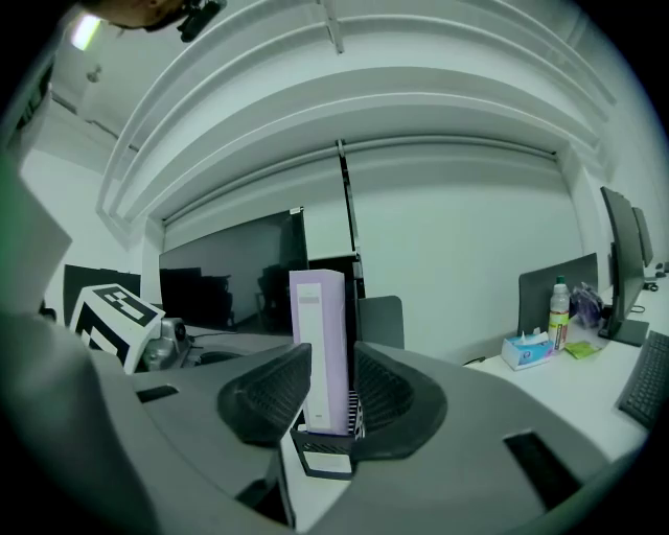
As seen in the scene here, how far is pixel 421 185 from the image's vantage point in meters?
0.648

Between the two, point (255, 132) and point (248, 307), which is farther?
point (255, 132)

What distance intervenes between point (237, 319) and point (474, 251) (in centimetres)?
91.3

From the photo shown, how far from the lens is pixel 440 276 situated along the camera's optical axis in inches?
23.87

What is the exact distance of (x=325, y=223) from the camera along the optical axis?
740mm

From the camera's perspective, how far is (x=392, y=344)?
1.219ft

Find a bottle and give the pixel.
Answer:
(559, 304)

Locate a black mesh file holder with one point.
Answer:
(325, 459)

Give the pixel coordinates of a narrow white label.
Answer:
[318, 371]

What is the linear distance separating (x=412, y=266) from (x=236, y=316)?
0.654 metres

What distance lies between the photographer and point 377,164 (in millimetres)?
702

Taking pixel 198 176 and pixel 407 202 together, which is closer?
pixel 407 202

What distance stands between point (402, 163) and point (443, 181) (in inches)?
8.67

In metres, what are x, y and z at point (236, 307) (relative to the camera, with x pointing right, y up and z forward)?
(-0.215, -0.096, 0.314)

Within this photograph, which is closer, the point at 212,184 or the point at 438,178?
the point at 438,178

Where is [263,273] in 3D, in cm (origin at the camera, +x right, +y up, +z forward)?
(-14.1, -1.7, 30.6)

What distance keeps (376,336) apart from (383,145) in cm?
88.3

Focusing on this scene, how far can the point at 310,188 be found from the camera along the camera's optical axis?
77.3 centimetres

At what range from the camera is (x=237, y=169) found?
0.800 meters

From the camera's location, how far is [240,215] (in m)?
0.863
